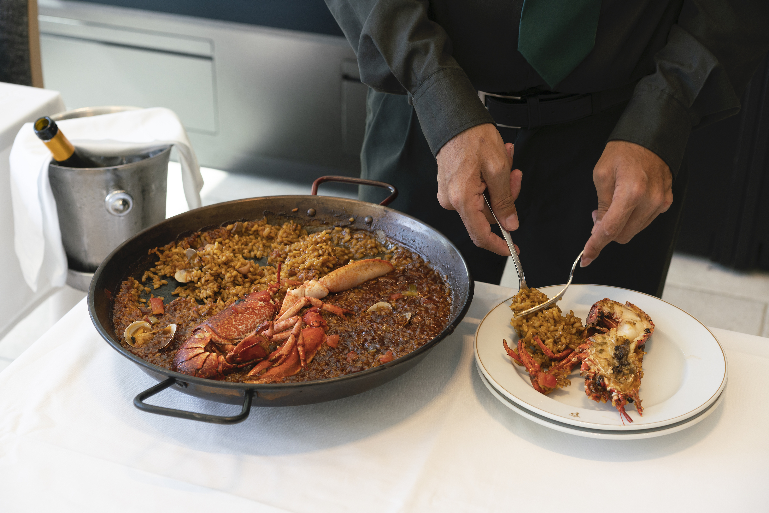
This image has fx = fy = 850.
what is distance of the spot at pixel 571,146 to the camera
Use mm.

1130

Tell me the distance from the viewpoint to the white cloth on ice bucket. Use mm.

1240

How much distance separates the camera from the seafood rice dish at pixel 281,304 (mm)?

942

